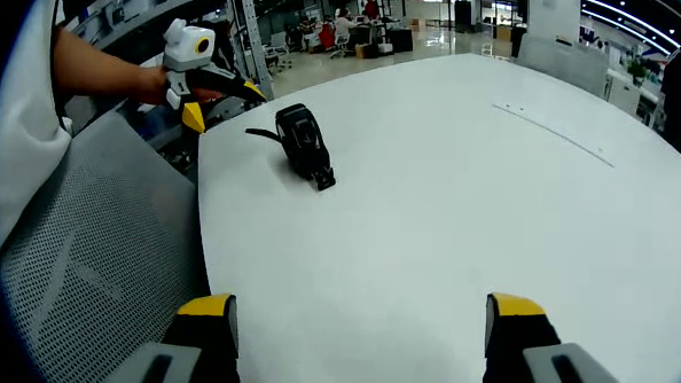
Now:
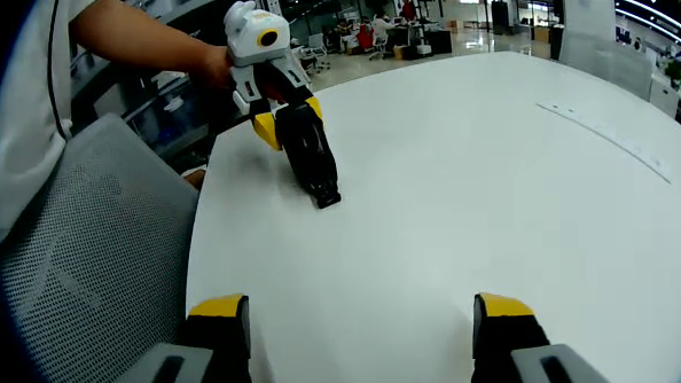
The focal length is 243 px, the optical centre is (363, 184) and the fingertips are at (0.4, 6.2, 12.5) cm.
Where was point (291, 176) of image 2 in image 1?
[288, 166]
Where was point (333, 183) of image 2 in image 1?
[329, 170]
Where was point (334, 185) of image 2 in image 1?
[330, 172]
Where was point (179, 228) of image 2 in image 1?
[186, 221]
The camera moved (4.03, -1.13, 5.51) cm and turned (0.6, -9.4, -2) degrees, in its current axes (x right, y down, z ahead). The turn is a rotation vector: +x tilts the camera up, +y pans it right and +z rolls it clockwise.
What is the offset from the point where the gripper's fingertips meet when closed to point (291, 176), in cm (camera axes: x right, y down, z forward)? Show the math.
Match in image 1: (288, 166)
Lens distortion: small
With the camera's turn undone = (288, 166) rotated by (-0.6, 9.4, 2) degrees = (331, 167)
Disparity in x = 331 − 291 = 40 px
Pixels from centre = 331 − 363 = -32 px
Depth = (focal length × move right − pixels from centre × move ahead) / disparity = (243 × 4.03 − (-32) × 5.51) / 40 = (979.29 − (-176.32)) / 40 = 1155.61 / 40 = 28.9 cm
Right of the camera ≈ -8.8 cm
Down from the camera ≈ -1.1 cm
From the fingertips = (right, down, depth) − fingertips = (-8.8, -1.1, 28.9) − (0.4, 6.2, 12.5) = (-9.2, -7.3, 16.4) cm
Is that point where the fingertips would close? no
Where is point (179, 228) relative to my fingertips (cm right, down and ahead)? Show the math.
Match in image 1: (186, 221)
Lens distortion: too large to triangulate
Depth ≈ 24.3 cm
Right of the camera ≈ -23.7 cm
Down from the camera ≈ 5.7 cm
From the fingertips = (right, down, depth) − fingertips = (-23.7, 5.7, 24.3) − (0.4, 6.2, 12.5) = (-24.1, -0.5, 11.8) cm
Is that point where the fingertips would close? no
